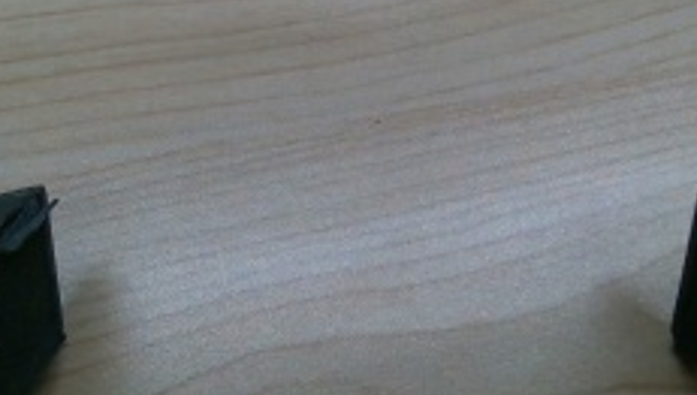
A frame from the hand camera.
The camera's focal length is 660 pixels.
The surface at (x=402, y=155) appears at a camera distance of 4.4 in.
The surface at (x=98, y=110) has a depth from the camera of 4.5 in.
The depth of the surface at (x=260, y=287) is 4.0 in.
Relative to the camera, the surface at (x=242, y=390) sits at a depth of 3.8 in.
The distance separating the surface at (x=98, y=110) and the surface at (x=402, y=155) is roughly 2.1 in.
